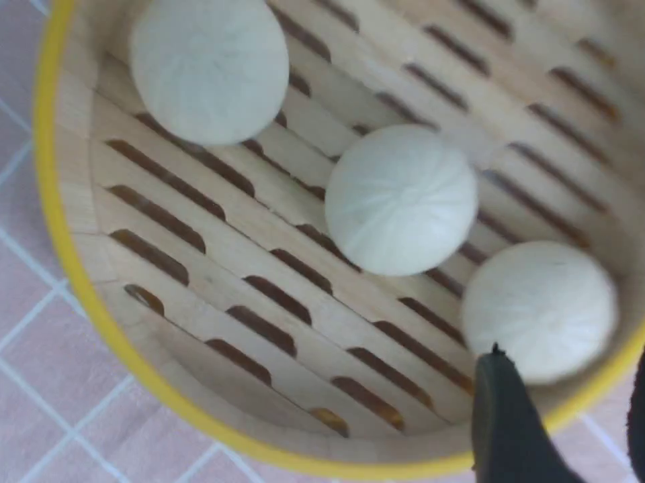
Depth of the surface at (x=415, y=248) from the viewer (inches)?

8.0 inches

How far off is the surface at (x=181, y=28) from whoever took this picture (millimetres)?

184 millimetres

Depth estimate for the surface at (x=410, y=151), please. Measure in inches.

8.0 inches

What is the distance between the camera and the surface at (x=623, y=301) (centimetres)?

21.1 centimetres

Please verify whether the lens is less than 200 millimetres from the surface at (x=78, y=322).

no

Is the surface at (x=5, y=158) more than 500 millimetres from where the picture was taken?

no

